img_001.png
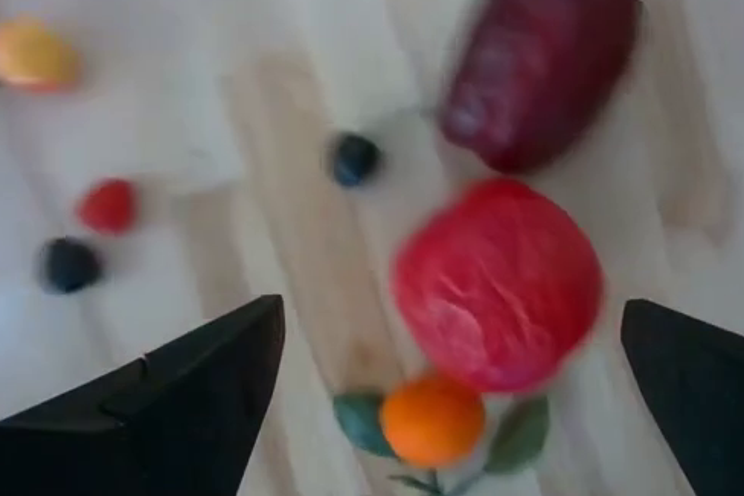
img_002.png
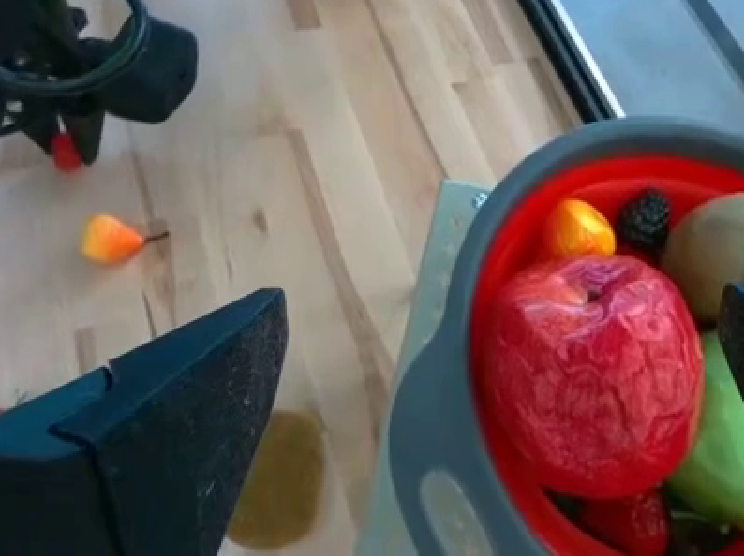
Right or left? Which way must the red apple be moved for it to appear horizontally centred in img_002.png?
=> left
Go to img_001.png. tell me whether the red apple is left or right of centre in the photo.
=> right
